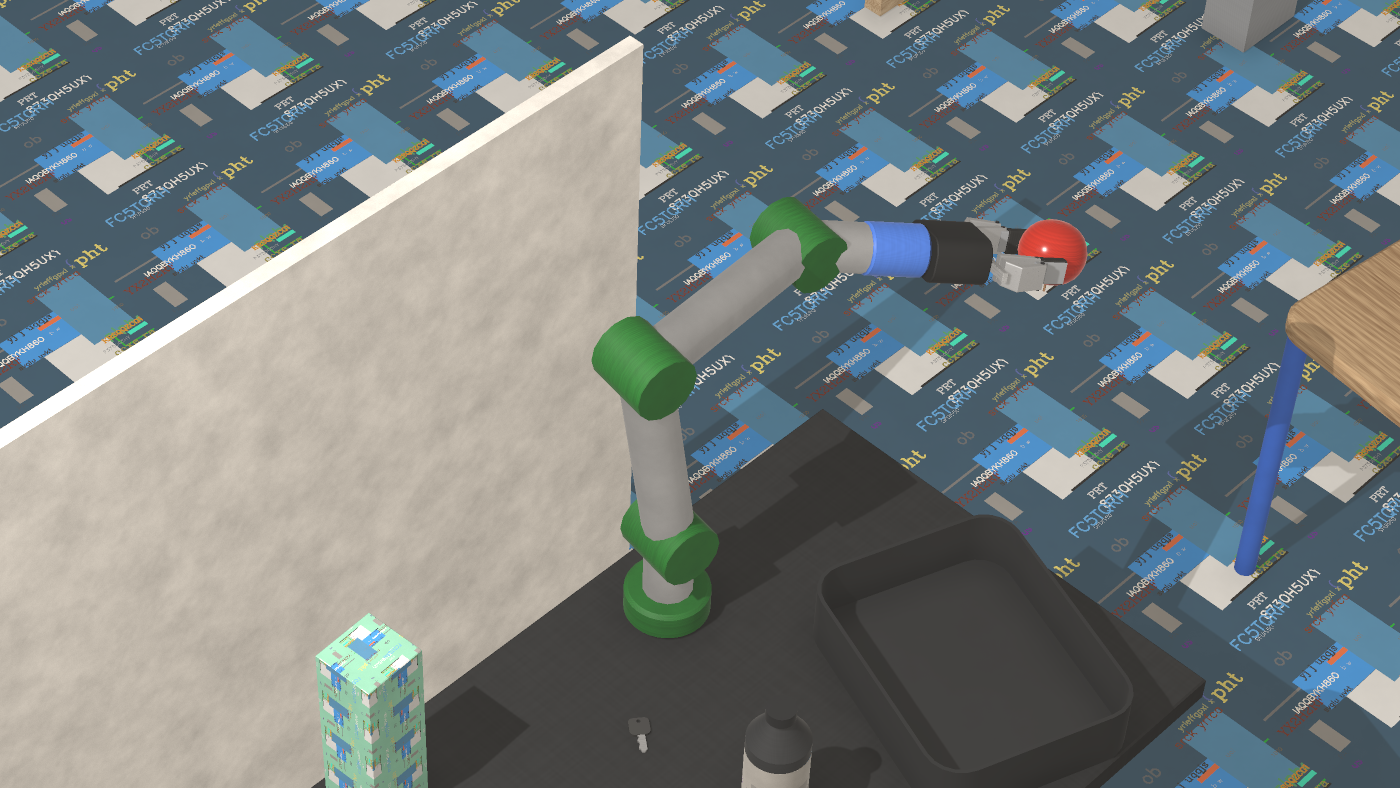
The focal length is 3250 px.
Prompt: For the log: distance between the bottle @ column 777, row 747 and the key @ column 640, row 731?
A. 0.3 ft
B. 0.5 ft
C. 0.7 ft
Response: C

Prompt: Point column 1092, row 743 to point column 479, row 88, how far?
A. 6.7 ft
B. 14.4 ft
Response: A

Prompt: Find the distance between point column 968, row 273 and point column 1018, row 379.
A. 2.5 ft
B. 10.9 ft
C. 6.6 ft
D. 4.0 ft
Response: D

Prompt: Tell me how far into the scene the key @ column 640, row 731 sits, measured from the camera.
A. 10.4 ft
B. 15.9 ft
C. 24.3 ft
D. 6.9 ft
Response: A

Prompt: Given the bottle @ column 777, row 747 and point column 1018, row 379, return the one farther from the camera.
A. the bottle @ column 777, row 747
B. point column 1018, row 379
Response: B

